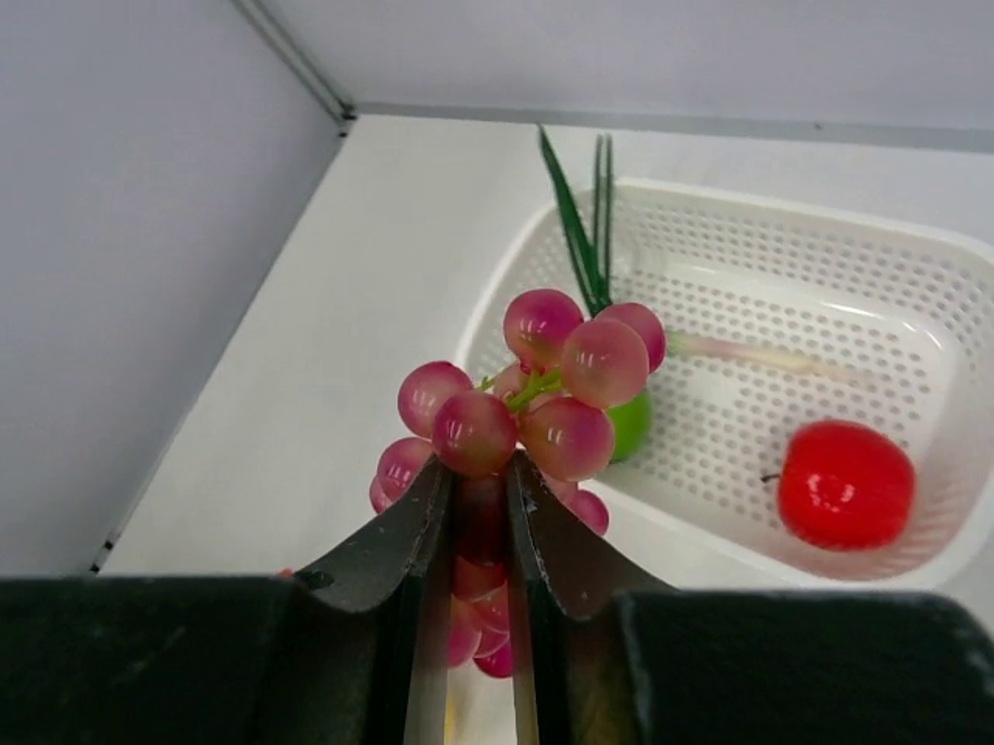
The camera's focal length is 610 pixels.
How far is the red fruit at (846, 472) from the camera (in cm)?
36.5
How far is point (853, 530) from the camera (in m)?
0.35
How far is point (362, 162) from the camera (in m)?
0.78
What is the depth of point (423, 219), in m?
0.69
